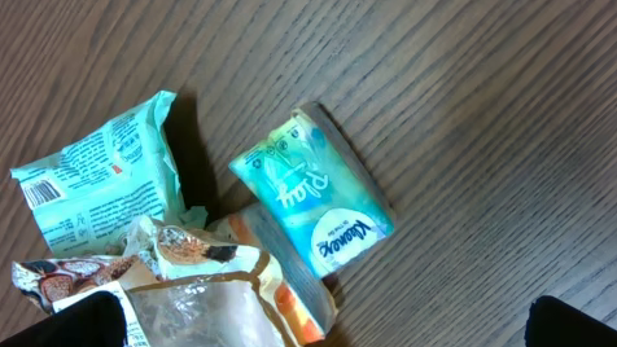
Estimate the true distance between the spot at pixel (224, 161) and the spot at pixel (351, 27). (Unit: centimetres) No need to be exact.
About 10 cm, straight-line.

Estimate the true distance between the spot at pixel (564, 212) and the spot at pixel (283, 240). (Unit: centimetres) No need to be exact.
About 14 cm, straight-line.

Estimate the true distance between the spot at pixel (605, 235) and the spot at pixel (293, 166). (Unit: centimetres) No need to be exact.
About 16 cm, straight-line.

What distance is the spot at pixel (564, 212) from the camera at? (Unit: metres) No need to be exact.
Depth: 0.20 m.

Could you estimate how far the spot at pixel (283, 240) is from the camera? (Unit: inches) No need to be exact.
I'd say 8 in.

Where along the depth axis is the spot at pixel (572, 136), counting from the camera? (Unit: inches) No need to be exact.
8 in or so.

